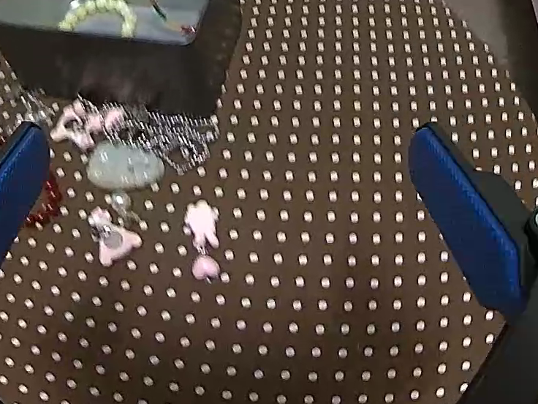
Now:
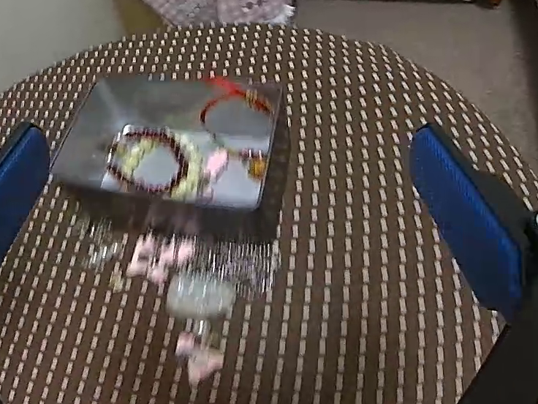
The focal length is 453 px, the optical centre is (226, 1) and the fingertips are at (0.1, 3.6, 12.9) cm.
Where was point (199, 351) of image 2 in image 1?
[114, 227]
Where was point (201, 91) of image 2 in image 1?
out of view
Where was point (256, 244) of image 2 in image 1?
[192, 117]
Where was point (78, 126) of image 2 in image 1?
out of view
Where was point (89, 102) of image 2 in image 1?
out of view
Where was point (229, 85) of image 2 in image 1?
out of view
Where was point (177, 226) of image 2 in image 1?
[110, 91]
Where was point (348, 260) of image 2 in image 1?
[294, 144]
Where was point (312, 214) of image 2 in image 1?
[256, 103]
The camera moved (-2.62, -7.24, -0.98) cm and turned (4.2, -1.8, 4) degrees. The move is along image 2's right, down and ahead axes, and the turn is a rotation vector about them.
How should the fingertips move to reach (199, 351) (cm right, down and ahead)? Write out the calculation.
Match in image 1: (114, 227)
Lens distortion: too large to triangulate
Estimated depth: about 21.1 cm
Right of the camera: about -1.7 cm
Down from the camera: about 21.0 cm
From the fingertips = (right, down, depth) - fingertips = (-1.7, 21.0, 21.1) - (0.1, 3.6, 12.9) = (-1.8, 17.4, 8.2) cm
Between the fingers? no
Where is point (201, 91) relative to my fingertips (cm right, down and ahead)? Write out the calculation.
Match in image 1: out of view, so can't triangulate
Estimated depth: about 31.4 cm
Right of the camera: about -1.8 cm
Down from the camera: about 6.4 cm
From the fingertips = (right, down, depth) - fingertips = (-1.8, 6.4, 31.4) - (0.1, 3.6, 12.9) = (-1.9, 2.8, 18.5) cm
Between the fingers? no
